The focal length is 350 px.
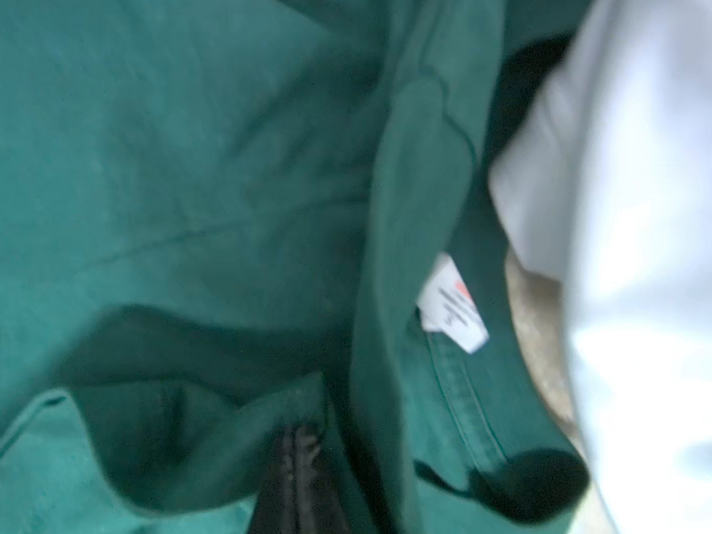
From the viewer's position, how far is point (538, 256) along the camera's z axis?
0.409 feet

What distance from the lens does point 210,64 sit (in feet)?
0.311

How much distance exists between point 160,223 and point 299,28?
6.7 cm

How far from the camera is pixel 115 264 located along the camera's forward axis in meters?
0.099

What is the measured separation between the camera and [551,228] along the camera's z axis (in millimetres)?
114

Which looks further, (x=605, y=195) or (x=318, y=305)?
(x=318, y=305)

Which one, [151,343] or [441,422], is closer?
[151,343]

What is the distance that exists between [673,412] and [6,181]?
18.9 cm

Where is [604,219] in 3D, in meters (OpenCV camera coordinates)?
(0.056, -0.010, 0.092)

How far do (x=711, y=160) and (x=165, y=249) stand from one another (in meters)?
0.134

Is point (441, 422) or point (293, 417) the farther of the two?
point (441, 422)

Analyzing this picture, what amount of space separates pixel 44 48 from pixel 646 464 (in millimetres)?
195

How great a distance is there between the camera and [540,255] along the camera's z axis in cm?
12.3

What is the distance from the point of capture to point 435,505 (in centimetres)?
13.4

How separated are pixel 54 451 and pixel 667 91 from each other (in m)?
0.189

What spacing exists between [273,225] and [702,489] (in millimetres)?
125

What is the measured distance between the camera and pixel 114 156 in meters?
0.093

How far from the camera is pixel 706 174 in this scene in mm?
88

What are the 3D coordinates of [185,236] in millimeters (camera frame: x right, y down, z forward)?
(-53, -9, 102)

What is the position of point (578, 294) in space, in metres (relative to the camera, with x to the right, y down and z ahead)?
(0.052, 0.006, 0.096)

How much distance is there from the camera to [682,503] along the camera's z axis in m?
0.105
